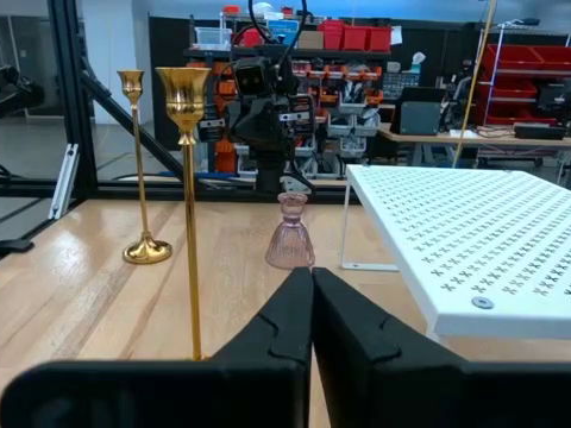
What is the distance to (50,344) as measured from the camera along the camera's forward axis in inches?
13.58

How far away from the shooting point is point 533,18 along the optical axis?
4.35m

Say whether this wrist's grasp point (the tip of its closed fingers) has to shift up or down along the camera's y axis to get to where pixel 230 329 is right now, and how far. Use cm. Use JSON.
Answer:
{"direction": "down", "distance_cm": 9.6}

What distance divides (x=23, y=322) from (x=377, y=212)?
358mm

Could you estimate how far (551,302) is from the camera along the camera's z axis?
0.637ft

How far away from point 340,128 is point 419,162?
0.71 m

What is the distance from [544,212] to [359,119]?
6.646ft

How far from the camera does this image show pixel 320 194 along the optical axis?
2.494 ft

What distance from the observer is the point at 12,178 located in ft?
2.52

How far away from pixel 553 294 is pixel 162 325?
324mm

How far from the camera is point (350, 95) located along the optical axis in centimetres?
221.3

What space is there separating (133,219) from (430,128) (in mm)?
2001

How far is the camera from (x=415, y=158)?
2.61 m

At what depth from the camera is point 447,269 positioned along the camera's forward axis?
0.22m

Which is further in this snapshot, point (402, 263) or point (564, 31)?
point (564, 31)

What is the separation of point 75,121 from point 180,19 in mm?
3581

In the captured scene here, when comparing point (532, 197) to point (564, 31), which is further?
point (564, 31)

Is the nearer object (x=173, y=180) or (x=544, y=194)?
(x=544, y=194)

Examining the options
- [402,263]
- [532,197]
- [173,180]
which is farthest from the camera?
[173,180]

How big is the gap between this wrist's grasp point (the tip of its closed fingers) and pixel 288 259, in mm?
397

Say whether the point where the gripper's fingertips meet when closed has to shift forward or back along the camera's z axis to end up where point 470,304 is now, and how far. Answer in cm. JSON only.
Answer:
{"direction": "forward", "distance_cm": 8.0}

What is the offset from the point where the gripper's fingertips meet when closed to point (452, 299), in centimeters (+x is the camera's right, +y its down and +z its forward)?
(7.7, 2.3, 8.4)

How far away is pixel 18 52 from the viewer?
153.17 inches

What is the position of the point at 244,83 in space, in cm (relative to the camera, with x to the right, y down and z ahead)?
(-6.1, -19.4, 57.0)

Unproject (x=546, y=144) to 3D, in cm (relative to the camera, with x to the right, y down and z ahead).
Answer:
(151.4, -40.4, 227.3)

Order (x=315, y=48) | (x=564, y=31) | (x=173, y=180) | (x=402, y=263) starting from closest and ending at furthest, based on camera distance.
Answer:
1. (x=402, y=263)
2. (x=173, y=180)
3. (x=315, y=48)
4. (x=564, y=31)

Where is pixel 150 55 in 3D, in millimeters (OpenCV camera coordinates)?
(-1426, -1676, 3993)
